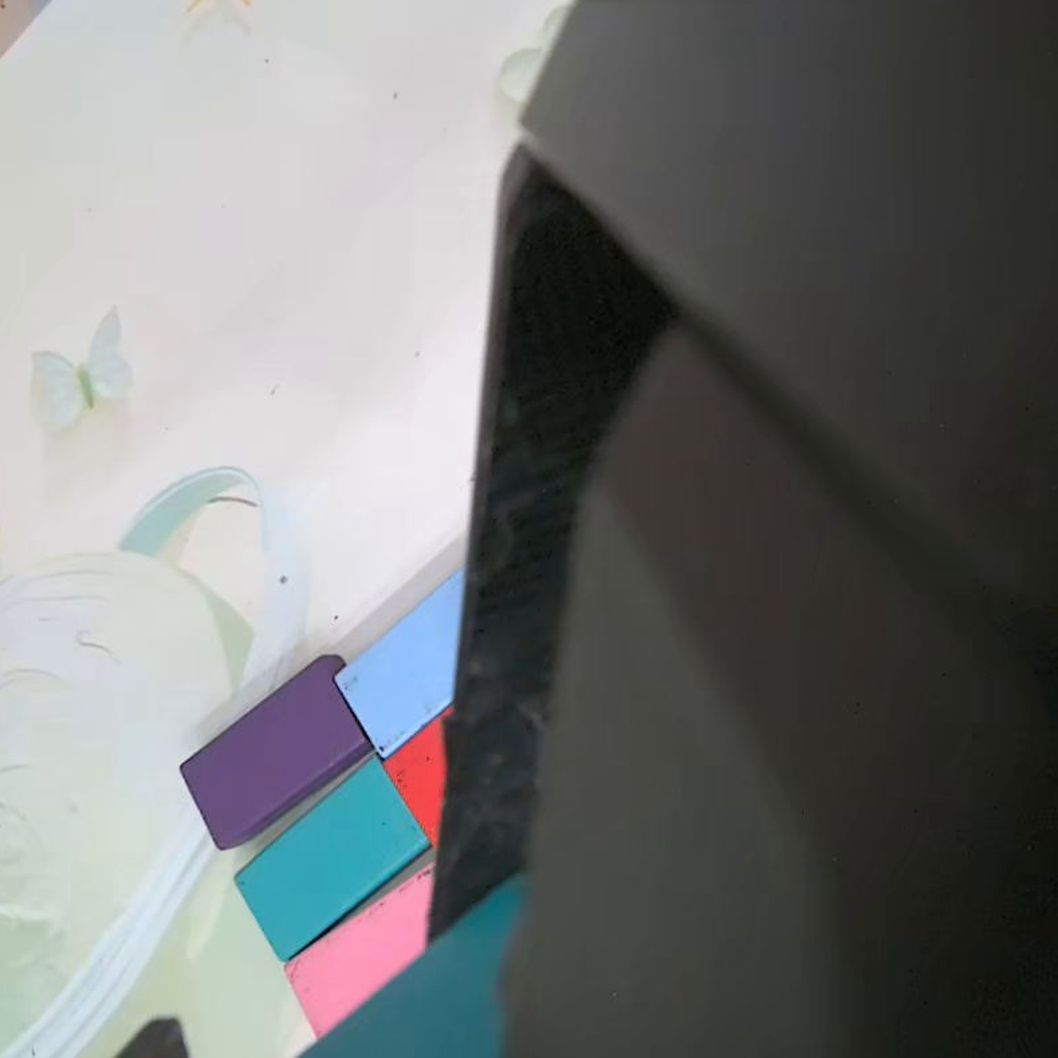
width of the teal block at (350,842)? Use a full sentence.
The breadth of the teal block at (350,842) is about 3.1 cm.
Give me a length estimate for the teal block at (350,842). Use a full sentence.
Measured end to end, the teal block at (350,842) is approximately 5.9 cm.
